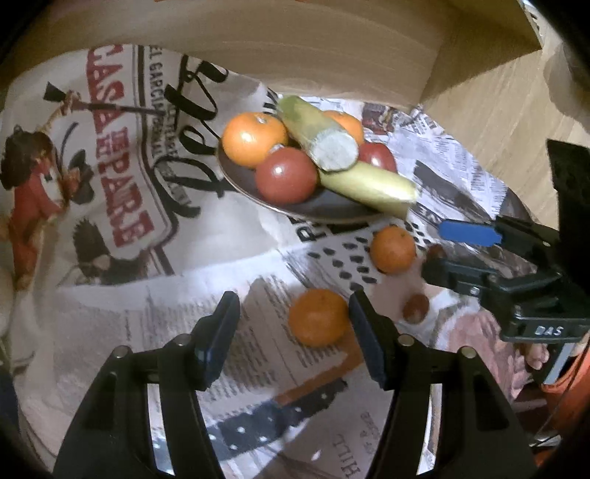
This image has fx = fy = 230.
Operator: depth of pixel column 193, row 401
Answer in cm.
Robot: 4.7 cm.
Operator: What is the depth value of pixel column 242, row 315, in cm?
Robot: 12.9 cm.
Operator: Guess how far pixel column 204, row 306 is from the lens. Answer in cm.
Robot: 12.9 cm.
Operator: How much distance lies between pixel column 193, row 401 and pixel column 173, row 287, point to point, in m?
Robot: 0.100 m.
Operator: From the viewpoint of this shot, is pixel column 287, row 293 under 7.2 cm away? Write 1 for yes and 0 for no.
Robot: 0
